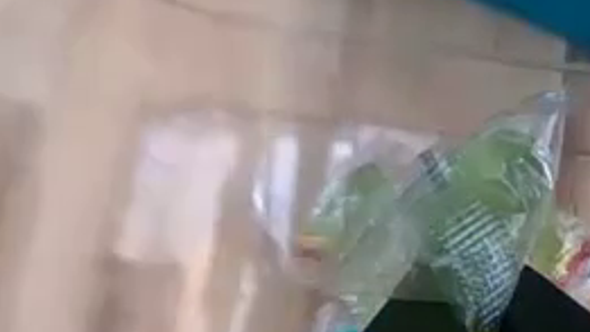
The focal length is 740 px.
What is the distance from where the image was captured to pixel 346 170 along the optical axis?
1.022ft

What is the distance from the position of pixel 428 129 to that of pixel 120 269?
0.458ft

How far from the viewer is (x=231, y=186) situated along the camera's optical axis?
315 millimetres

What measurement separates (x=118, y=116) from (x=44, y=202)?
46 millimetres

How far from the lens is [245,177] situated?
0.315m

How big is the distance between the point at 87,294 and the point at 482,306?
0.254 m

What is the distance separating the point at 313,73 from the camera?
320mm

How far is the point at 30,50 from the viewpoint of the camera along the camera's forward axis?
333 mm

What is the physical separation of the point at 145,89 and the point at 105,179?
0.042m

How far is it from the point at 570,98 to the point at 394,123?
79 mm

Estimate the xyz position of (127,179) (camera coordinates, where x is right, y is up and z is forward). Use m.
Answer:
(-0.068, -0.005, 0.319)

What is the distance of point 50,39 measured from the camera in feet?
1.092

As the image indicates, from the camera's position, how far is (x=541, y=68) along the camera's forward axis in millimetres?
312

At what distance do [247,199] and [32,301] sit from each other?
0.094 m

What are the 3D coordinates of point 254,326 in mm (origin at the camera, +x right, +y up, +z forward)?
(-15, -65, 304)

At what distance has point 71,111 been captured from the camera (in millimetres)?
327

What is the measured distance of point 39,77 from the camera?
1.084 feet

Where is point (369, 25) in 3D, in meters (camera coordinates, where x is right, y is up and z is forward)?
(0.034, 0.062, 0.322)
